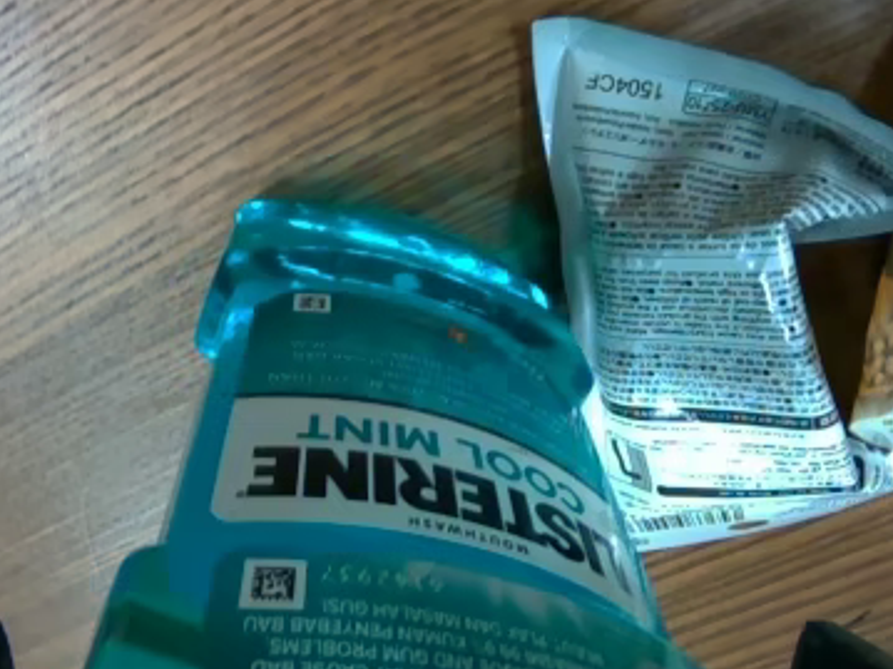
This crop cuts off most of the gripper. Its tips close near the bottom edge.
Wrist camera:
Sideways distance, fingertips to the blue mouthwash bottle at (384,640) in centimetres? About 0.1 centimetres to the left.
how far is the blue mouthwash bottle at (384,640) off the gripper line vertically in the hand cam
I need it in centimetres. Go 1.9 centimetres up.
